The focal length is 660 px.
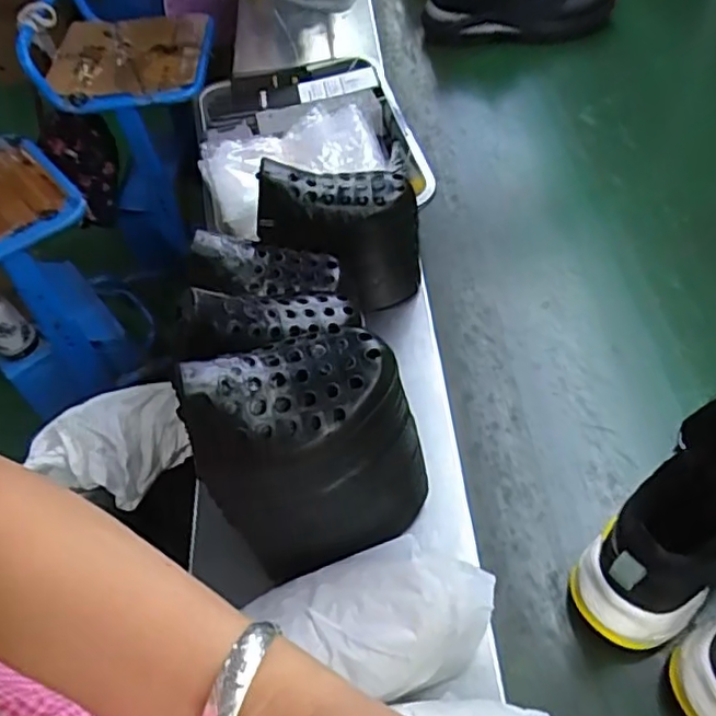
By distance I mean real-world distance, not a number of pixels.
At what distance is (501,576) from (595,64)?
806 mm

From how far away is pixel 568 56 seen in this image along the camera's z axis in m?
1.011

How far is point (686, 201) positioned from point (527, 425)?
15.56 inches

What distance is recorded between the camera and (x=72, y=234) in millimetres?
1582

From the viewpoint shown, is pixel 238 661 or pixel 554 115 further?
pixel 554 115

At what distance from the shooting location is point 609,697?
496 millimetres

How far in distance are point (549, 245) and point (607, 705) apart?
0.494 metres

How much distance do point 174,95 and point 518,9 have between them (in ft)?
2.131

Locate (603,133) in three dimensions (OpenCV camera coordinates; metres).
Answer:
(0.330, -0.302, 0.893)

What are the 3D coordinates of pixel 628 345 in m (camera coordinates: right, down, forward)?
(0.277, -0.013, 0.680)

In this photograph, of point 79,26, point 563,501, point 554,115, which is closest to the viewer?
point 563,501

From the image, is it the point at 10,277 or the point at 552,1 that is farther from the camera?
the point at 10,277

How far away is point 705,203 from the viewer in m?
0.811

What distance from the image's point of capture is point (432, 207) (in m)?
0.804

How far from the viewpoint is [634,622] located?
47.5 cm

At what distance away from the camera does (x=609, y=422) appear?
0.621 meters

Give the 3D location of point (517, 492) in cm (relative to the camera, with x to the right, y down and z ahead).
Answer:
(14.1, 11.8, 58.7)

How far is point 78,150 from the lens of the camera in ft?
4.712

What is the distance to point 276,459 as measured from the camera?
437 mm

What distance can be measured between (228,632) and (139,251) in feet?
4.838

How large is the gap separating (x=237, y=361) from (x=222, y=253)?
0.606 ft

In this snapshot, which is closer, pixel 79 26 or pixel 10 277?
pixel 10 277

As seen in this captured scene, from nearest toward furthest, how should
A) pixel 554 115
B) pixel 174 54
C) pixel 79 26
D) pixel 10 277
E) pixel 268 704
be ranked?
pixel 268 704, pixel 554 115, pixel 10 277, pixel 174 54, pixel 79 26
